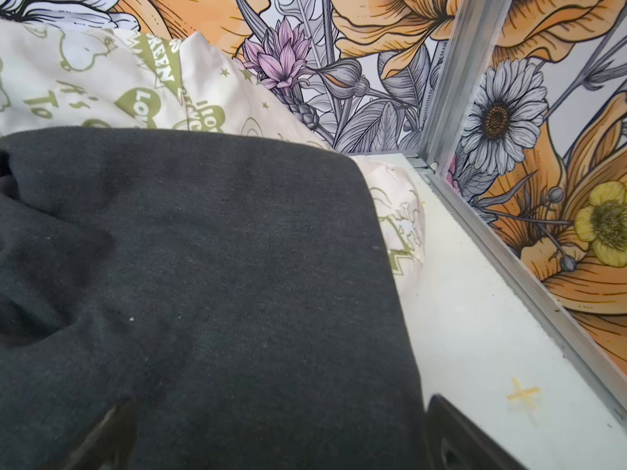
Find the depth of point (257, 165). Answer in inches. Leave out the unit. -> 6
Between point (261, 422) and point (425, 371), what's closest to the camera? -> point (261, 422)
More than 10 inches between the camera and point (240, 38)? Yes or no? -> yes
